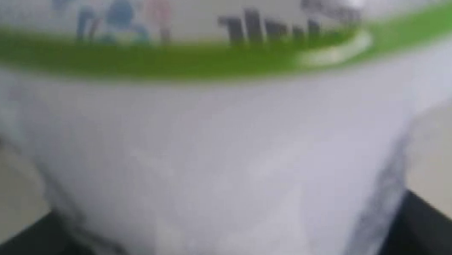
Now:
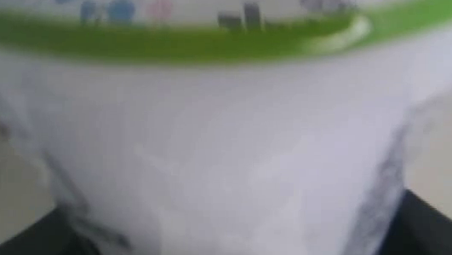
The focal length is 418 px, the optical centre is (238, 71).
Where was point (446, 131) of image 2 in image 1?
[440, 131]
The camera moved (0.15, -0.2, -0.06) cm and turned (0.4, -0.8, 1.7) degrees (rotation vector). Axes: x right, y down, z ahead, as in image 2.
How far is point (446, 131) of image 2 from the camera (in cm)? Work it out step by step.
Match in image 1: (440, 131)
Lens distortion: small
With the camera's turn undone = (440, 131) rotated by (-0.4, 0.8, -1.7) degrees = (449, 128)
Disparity in x = 449 - 446 = 3 px, too small to triangulate
Estimated depth ≈ 26.5 cm
